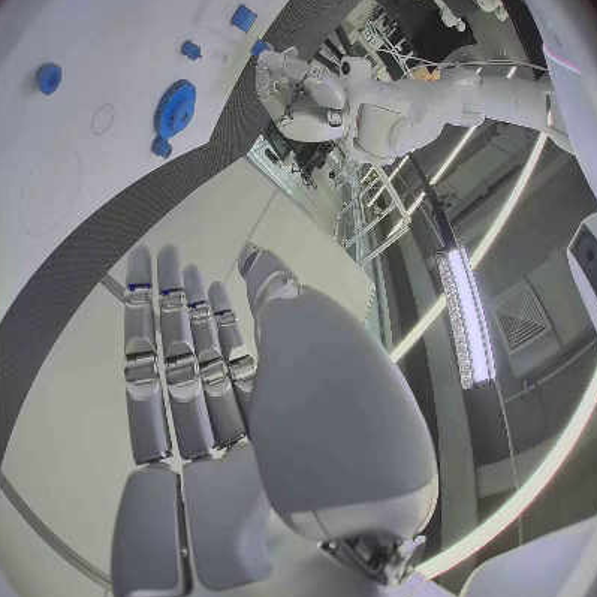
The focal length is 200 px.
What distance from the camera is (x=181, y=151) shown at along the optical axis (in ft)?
0.88

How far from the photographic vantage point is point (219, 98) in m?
0.26

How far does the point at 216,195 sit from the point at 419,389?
2.08 meters

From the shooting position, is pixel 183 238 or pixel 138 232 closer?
pixel 138 232

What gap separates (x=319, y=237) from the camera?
1.18 meters

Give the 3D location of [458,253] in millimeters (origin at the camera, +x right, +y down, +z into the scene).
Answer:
(543, -130, 561)

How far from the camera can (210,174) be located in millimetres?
492

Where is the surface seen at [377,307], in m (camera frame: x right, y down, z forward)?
(0.921, 0.076, 2.249)

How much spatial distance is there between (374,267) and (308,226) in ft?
5.01

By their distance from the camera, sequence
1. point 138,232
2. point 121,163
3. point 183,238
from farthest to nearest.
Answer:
point 183,238 > point 138,232 > point 121,163

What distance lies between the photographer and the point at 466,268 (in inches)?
21.10

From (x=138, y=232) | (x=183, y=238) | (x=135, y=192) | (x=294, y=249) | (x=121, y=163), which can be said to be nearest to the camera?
(x=121, y=163)

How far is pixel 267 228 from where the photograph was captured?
1.04 m

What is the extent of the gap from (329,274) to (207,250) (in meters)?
0.70

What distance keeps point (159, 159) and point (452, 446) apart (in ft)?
6.92

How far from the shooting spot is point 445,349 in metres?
1.59

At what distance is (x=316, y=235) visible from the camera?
3.852ft

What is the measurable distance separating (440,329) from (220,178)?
2.07 m

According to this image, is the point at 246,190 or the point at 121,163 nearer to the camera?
the point at 121,163

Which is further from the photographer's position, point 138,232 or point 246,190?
point 246,190

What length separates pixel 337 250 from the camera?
1238 millimetres

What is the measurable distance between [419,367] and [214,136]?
2.12 m

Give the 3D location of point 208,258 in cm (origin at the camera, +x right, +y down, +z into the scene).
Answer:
(-42.9, -16.0, 90.5)
